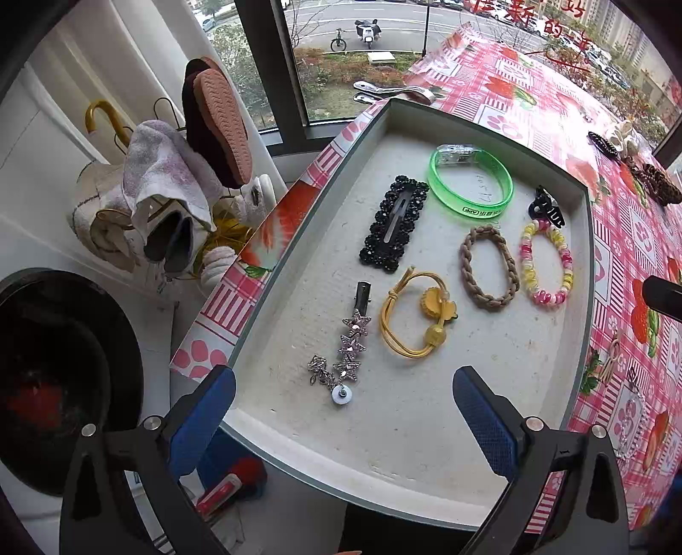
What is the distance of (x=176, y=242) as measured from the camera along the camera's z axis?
0.58m

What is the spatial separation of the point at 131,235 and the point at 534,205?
2.030 ft

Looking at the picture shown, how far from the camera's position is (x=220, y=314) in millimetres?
165

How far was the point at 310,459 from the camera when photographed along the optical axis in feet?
0.47

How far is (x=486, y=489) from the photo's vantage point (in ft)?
0.42

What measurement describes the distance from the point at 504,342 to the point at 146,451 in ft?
0.66

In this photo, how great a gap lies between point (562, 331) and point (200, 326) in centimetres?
27.0

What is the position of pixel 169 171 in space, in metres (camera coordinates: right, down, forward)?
(-0.257, -0.178, 0.297)

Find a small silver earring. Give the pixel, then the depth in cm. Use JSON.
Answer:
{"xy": [330, 380], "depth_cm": 16.1}

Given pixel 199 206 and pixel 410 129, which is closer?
pixel 410 129

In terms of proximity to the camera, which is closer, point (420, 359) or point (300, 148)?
point (420, 359)

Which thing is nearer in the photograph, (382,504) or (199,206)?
(382,504)

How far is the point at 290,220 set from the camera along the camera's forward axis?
192 millimetres

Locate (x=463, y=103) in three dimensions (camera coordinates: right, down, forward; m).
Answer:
(0.148, -0.232, 0.240)

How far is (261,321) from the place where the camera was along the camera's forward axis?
15.7 cm

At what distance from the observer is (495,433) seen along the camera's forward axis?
68 millimetres

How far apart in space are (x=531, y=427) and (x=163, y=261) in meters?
0.74

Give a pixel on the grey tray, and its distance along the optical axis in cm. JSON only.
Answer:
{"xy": [426, 465], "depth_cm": 14.1}

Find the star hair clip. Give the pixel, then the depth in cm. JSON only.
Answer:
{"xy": [354, 337], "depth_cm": 16.3}

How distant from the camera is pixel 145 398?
56.8cm
